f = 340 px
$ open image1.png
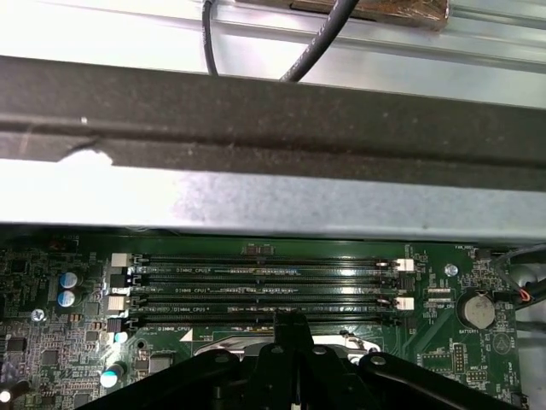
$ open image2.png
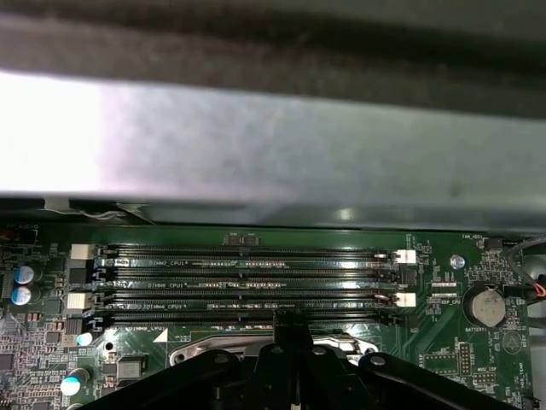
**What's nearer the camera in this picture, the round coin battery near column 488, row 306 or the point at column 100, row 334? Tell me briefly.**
The point at column 100, row 334.

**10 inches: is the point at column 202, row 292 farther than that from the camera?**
no

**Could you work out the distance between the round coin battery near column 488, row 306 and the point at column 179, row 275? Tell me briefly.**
About 6.5 inches.

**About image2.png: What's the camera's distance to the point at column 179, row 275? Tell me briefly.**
Maybe 6.4 inches.

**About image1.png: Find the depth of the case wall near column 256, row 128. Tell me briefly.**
I'd estimate 1.6 inches.

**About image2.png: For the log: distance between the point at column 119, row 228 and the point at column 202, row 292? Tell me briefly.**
That's roughly 2.0 inches.

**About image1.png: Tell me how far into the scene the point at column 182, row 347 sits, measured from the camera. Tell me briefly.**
It's 7.0 inches away.

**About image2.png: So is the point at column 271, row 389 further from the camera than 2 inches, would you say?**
yes

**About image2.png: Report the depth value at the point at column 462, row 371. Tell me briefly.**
Roughly 7.1 inches from the viewpoint.

